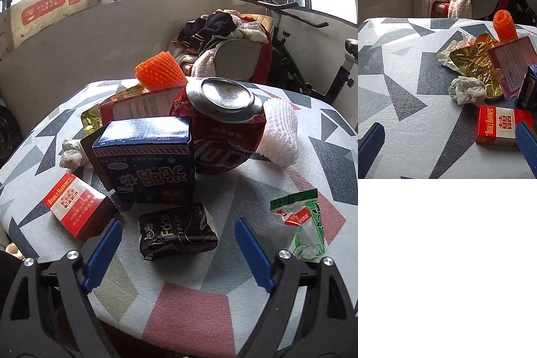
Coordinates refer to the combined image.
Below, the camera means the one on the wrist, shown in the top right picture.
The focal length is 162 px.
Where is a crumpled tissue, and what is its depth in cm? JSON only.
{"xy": [467, 90], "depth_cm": 25.2}
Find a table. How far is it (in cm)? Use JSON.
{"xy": [376, 86], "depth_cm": 30.1}
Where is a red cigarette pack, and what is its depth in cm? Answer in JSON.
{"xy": [502, 125], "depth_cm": 21.6}
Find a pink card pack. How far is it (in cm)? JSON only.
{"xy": [515, 62], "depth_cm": 30.8}
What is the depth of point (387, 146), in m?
0.206
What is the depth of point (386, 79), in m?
0.319
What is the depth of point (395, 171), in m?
0.179
